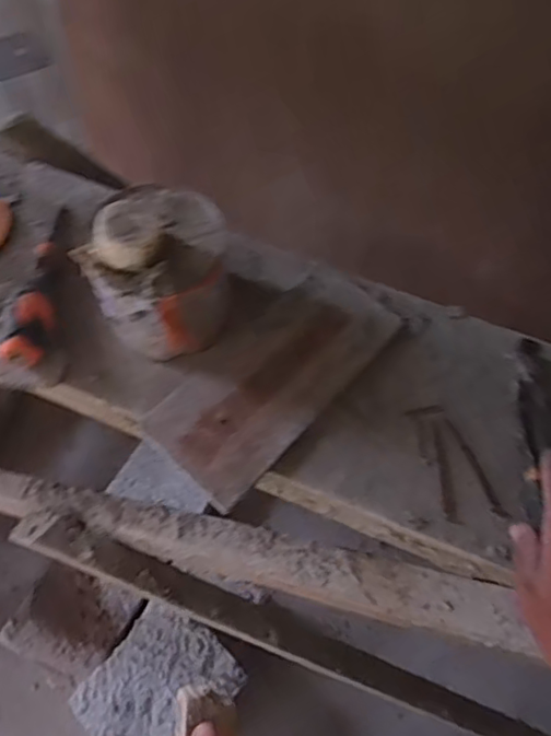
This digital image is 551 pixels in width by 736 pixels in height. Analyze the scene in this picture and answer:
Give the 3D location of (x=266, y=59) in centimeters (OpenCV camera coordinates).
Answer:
(-1.4, -46.5, 100.7)

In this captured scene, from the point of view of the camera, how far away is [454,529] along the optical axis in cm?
45.5

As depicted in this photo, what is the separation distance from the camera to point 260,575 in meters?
0.57

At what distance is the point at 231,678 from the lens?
1.12 metres

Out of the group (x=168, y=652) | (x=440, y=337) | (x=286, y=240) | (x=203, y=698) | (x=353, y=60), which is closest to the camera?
(x=203, y=698)

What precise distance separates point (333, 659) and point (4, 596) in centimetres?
89.3

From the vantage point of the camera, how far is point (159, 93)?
42.79 inches

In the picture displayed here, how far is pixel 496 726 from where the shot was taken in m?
0.81

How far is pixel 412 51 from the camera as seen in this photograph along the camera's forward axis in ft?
3.00

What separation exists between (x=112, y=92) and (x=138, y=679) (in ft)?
3.21

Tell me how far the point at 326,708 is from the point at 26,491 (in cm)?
82.4

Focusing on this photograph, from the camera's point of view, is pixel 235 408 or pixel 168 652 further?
pixel 168 652

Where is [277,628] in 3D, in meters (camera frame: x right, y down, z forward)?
(0.002, 0.299, 0.747)

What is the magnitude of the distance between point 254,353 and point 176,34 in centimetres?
70.3

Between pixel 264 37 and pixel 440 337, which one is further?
pixel 264 37

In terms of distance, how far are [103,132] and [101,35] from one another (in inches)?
6.48

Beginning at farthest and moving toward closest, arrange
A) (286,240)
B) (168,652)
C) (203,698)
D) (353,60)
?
1. (286,240)
2. (168,652)
3. (353,60)
4. (203,698)

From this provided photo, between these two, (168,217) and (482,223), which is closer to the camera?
(168,217)

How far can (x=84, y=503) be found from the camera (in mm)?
696

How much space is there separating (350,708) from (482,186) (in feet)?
3.24

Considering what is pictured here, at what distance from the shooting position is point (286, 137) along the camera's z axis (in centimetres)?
108.8

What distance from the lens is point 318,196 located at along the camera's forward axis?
1140mm

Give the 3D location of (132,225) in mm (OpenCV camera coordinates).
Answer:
(-93, -92, 430)
